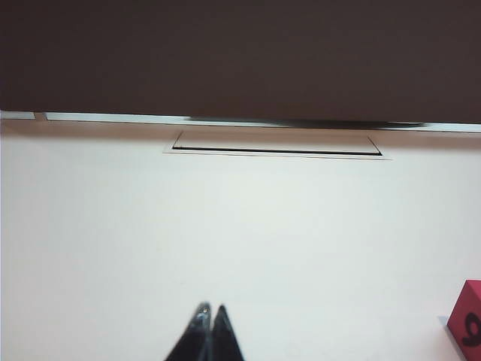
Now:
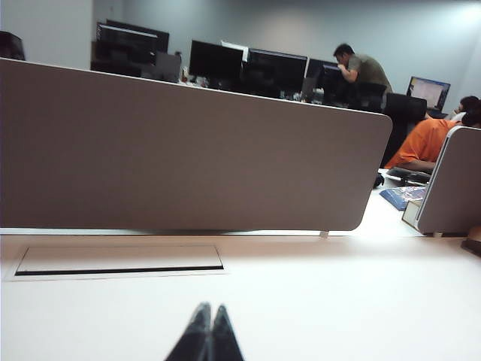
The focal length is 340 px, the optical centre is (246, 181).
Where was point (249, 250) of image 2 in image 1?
[413, 142]
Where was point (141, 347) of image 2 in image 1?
[296, 208]
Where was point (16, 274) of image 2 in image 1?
[172, 148]
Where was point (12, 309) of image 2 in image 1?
[171, 170]
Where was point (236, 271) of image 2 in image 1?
[397, 159]
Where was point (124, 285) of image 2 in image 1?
[272, 161]
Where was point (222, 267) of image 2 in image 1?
[381, 154]
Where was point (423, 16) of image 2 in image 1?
out of view
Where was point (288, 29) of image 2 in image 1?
out of view
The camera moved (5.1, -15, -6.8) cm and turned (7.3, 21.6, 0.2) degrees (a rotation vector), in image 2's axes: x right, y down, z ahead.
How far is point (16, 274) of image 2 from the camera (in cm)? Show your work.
Same point in image 1: (172, 148)
Lens distortion: small
With the camera's turn undone = (172, 148) rotated by (-7.3, -21.6, -0.2) degrees = (18, 191)
Shift in y = 191 − 274 = -83 px
Pixels from centre = 191 − 181 = 10 px
Depth = (focal length × move down − pixels from centre × move ahead) ÷ shift = (340 × (-15) − 10 × (-6.8)) ÷ (-83) = (-5100 − (-68)) ÷ (-83) = -5032 ÷ (-83) = 60.6 cm
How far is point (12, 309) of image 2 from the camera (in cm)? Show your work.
Same point in image 1: (171, 170)
Lens distortion: small
With the camera's turn undone = (171, 170) rotated by (-7.3, -21.6, -0.2) degrees = (15, 216)
Shift in y = 216 − 309 = -93 px
Pixels from centre = 216 − 181 = 35 px
Depth = (focal length × move down − pixels from centre × move ahead) ÷ shift = (340 × (-15) − 35 × (-6.8)) ÷ (-93) = (-5100 − (-238)) ÷ (-93) = -4862 ÷ (-93) = 52.3 cm
